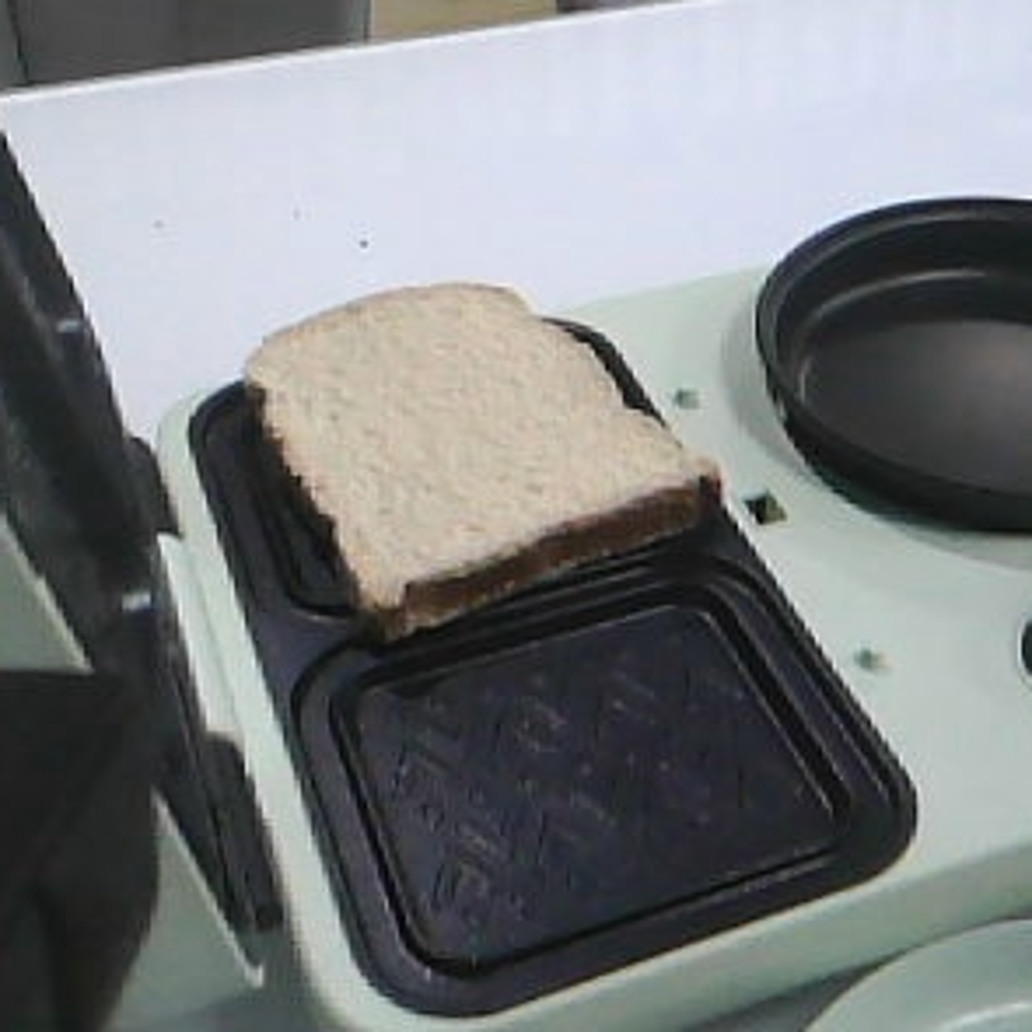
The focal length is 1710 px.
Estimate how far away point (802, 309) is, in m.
0.56
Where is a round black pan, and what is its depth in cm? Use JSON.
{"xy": [998, 362], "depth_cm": 56.4}
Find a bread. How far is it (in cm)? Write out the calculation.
Location: (467, 449)
Edges: (309, 495), (610, 380)
Apparent span = √((610 − 309)² + (495 − 380)²) = 322 px
Real span ≈ 9.5 cm
Distance = focal length × real span ÷ apparent span = 1710 × 9.5 ÷ 322 = 50.5 cm
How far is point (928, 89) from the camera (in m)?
0.84
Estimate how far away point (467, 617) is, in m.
0.46
